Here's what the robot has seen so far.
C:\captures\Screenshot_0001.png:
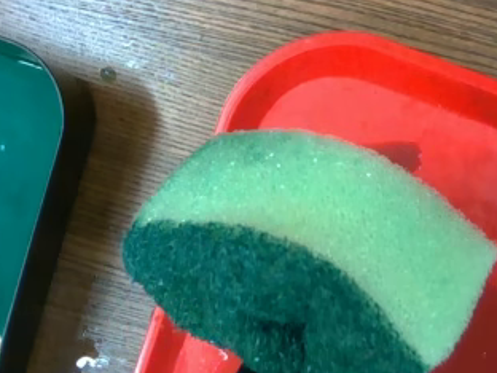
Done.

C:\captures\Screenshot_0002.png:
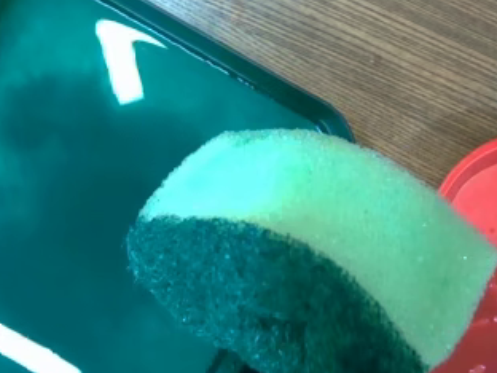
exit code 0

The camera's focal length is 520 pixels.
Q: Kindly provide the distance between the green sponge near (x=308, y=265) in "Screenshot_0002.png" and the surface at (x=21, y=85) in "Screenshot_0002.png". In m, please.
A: 0.226
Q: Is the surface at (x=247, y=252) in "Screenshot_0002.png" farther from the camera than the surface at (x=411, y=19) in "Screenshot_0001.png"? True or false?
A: false
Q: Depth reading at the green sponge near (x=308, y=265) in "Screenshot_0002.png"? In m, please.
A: 0.063
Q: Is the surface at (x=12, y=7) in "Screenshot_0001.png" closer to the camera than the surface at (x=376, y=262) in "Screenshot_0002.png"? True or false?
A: false
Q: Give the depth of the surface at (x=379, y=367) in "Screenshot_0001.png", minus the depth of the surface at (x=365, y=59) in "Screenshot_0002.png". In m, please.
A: -0.178
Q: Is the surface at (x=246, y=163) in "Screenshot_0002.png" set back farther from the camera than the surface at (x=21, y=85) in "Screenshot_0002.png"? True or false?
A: false
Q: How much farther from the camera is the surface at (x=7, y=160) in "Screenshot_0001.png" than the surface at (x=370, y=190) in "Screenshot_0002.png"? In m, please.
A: 0.155
